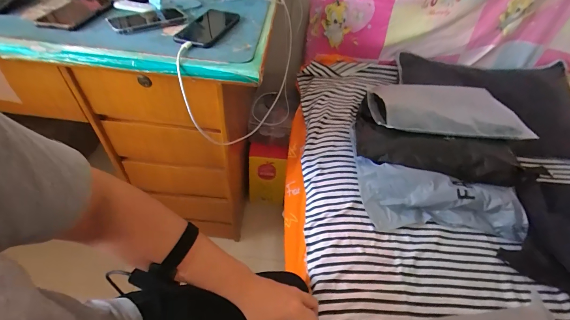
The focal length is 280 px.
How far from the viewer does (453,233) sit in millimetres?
695

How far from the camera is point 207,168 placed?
791 millimetres

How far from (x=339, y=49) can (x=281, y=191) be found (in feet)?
1.894

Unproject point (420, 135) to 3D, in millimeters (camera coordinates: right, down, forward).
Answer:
(352, -63, 729)

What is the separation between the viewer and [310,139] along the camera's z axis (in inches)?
32.99

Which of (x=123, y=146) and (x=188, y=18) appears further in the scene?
(x=123, y=146)

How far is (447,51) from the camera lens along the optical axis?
102.0cm

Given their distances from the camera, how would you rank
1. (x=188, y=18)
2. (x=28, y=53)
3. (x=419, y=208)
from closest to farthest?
(x=28, y=53) → (x=188, y=18) → (x=419, y=208)

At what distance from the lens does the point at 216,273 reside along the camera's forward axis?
402mm

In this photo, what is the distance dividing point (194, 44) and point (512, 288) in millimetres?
848

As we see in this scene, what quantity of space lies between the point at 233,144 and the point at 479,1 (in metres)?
0.920

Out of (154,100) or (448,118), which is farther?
(448,118)

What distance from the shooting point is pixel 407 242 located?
655 millimetres

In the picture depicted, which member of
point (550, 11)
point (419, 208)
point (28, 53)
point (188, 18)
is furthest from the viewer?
point (550, 11)

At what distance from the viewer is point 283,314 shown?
16.13 inches

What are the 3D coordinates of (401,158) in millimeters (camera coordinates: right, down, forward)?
(299, -4, 720)

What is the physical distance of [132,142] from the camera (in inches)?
28.42

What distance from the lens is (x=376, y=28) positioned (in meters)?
1.001

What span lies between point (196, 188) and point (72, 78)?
0.422 meters

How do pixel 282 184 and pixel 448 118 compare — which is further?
pixel 282 184

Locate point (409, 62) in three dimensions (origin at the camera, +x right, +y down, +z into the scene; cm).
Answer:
(42.6, -33.6, 96.1)

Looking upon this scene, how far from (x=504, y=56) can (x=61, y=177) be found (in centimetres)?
133.7

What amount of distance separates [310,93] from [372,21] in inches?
13.23
